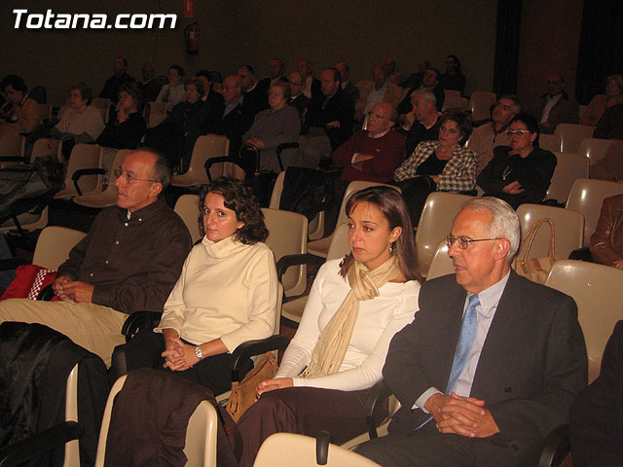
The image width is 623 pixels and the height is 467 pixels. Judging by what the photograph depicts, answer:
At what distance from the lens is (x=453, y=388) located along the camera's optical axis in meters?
2.01

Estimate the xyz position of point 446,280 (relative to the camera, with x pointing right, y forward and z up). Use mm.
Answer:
(480, 2160, -168)

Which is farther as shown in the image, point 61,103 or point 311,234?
point 61,103

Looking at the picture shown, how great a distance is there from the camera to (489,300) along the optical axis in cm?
201

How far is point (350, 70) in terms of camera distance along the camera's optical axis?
12.2 meters

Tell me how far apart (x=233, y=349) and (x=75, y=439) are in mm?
788

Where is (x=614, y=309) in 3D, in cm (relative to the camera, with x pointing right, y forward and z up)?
(114, 229, -29)

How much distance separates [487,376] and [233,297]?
43.4 inches

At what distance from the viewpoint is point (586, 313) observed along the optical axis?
2348 millimetres

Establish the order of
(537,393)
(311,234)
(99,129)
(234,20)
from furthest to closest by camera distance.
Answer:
(234,20) → (99,129) → (311,234) → (537,393)

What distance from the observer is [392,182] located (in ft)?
15.7

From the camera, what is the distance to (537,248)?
123 inches

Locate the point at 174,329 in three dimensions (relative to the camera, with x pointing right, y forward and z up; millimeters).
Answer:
(-583, 2588, -409)

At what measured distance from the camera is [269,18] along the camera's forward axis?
13367mm

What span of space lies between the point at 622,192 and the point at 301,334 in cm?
240

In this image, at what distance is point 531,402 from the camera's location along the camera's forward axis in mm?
1819

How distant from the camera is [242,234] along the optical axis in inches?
104

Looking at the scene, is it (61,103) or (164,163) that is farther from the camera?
(61,103)

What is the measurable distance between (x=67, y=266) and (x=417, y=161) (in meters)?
2.70

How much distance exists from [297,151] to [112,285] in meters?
3.48

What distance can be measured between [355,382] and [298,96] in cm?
621

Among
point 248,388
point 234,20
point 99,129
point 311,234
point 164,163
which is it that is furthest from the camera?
point 234,20
